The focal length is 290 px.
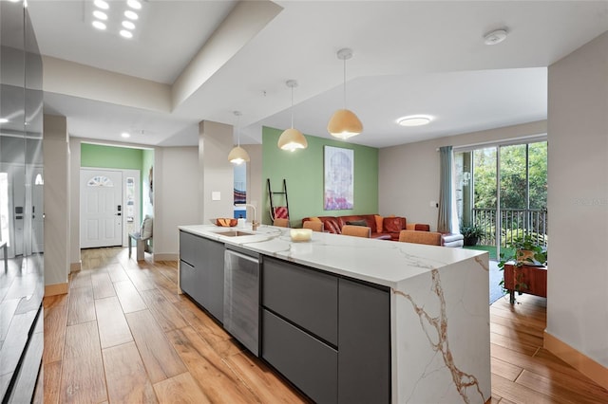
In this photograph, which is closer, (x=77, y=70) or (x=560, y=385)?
(x=560, y=385)

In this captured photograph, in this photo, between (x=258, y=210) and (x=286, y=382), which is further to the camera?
(x=258, y=210)

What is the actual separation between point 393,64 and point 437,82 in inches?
53.5

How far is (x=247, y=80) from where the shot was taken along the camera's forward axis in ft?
8.55

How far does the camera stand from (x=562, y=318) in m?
2.18

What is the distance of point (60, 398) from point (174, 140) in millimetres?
4286

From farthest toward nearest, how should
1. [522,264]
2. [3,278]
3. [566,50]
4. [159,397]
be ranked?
[522,264]
[566,50]
[159,397]
[3,278]

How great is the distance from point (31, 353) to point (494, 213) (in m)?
6.93

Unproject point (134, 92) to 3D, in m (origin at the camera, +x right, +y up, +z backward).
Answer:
(-1.93, 1.25, -3.24)

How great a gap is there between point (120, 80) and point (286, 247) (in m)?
2.76

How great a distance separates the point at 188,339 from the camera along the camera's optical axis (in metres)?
2.44

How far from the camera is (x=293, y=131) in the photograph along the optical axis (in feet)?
9.00

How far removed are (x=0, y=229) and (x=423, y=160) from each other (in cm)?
699

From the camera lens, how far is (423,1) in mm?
1589

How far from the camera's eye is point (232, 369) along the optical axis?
201cm

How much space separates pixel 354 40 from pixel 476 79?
2.16 m

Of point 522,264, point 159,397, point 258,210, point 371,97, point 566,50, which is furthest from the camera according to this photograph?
point 258,210

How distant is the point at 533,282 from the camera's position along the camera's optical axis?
3137 mm

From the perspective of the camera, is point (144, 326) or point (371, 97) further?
point (371, 97)

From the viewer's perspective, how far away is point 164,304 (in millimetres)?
3238

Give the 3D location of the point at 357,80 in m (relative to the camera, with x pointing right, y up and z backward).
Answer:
(0.61, 1.39, -3.25)

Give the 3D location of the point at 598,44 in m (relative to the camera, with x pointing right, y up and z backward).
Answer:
(1.98, 1.07, -1.92)

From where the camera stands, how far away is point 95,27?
2328 mm
